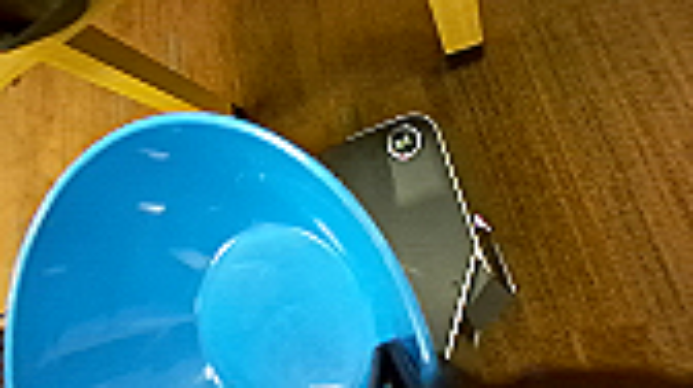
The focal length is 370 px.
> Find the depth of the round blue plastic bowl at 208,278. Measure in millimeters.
~195 mm
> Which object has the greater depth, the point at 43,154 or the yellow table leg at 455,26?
the point at 43,154
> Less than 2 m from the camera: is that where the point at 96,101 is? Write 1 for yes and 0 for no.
1
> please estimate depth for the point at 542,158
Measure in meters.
~0.750 m
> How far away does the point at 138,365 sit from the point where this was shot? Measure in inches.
~7.0 in
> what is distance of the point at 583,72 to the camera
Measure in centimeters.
~74.1 cm
